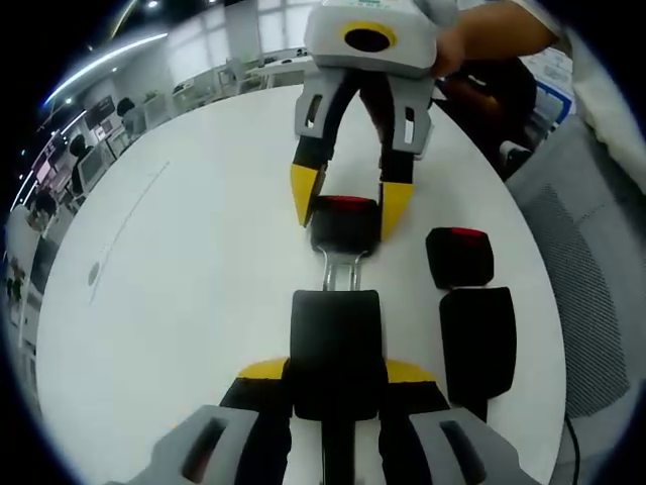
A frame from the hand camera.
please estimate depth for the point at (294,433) I'd estimate 10.1 cm.
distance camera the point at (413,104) I'd estimate 11.2 cm.
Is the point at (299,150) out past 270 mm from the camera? no
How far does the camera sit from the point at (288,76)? It's about 182.7 cm away.
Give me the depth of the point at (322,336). Somewhere near 10.0 cm.
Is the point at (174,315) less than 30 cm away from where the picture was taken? yes
